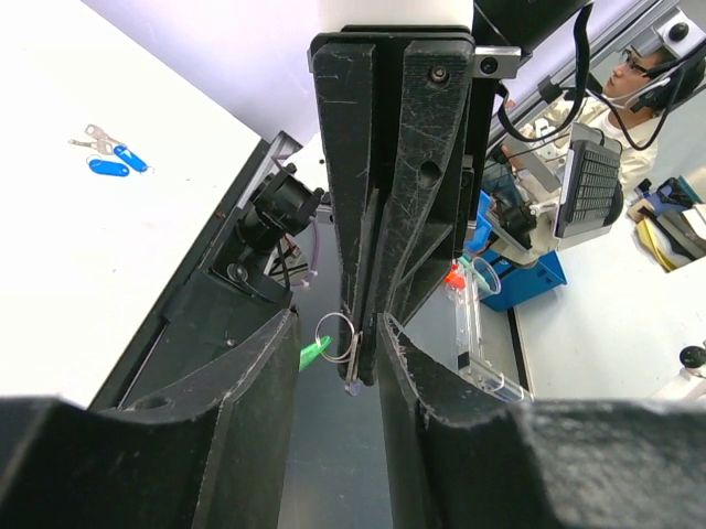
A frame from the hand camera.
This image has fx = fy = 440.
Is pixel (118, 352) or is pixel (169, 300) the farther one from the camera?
Pixel (169, 300).
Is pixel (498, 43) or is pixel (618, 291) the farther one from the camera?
Pixel (618, 291).
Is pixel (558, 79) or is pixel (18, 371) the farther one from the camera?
Pixel (558, 79).
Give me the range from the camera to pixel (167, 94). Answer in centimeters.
Approx. 70.2 cm.
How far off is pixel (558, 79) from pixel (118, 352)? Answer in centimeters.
Approx. 74.4 cm.
